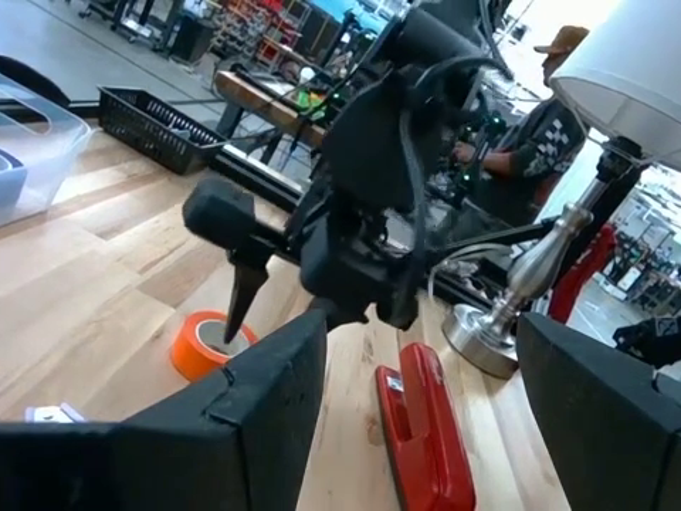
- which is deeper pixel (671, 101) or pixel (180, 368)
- Pixel (671, 101).
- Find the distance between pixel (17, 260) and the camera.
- ~14.4 inches.
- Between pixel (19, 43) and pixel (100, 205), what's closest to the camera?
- Pixel (100, 205).
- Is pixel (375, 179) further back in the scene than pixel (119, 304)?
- No.
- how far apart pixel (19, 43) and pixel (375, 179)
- ~150.4 inches.
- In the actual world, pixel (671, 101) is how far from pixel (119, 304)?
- ~20.8 inches.
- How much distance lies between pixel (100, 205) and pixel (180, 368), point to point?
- ~9.3 inches.
